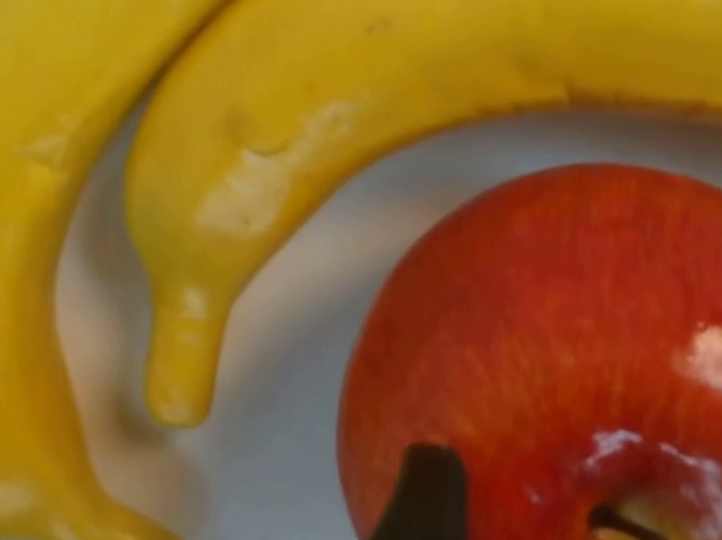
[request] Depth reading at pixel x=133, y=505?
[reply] 20.7 cm.
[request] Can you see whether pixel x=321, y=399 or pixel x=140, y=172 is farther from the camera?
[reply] Pixel x=321, y=399.
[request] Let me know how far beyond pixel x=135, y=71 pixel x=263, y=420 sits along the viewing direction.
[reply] 3.7 cm.
